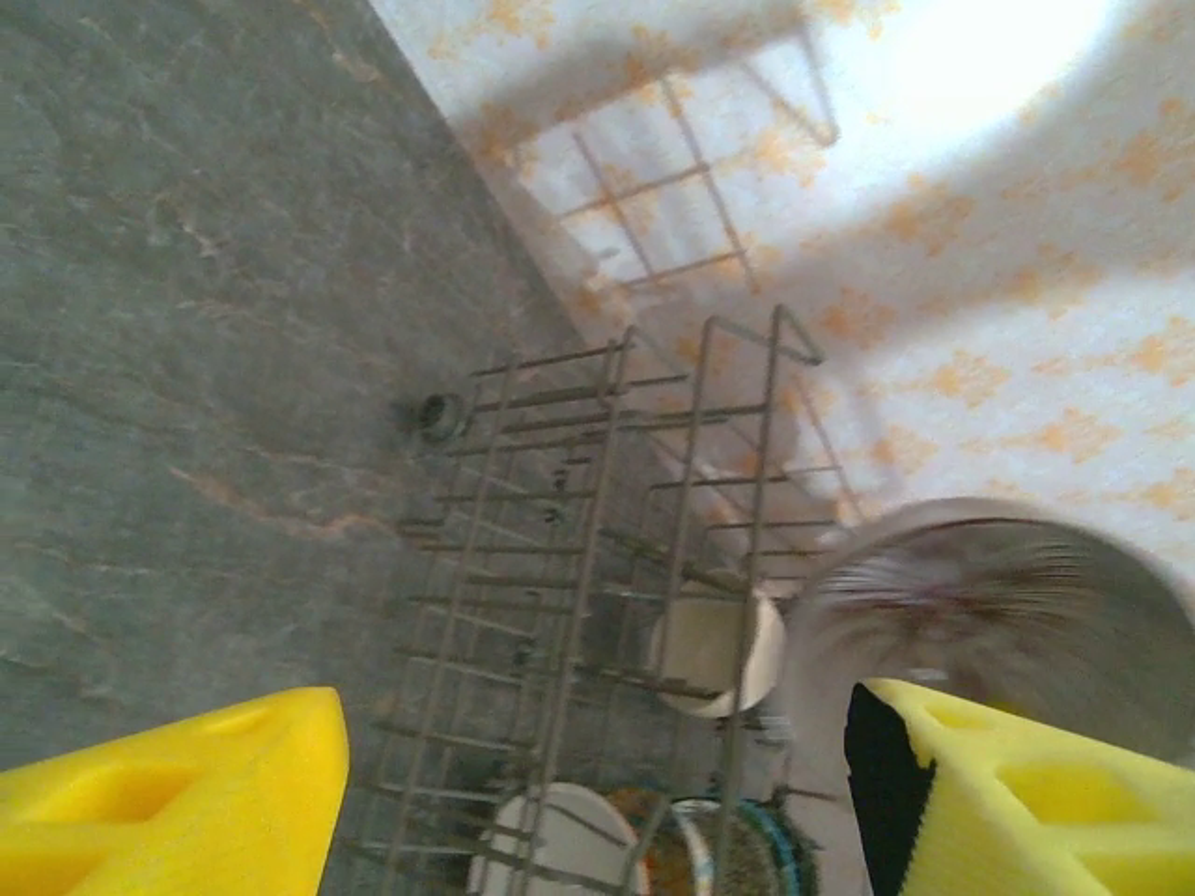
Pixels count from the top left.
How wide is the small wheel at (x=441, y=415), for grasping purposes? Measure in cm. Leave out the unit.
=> 3.0
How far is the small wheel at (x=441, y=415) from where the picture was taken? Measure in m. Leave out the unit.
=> 0.451
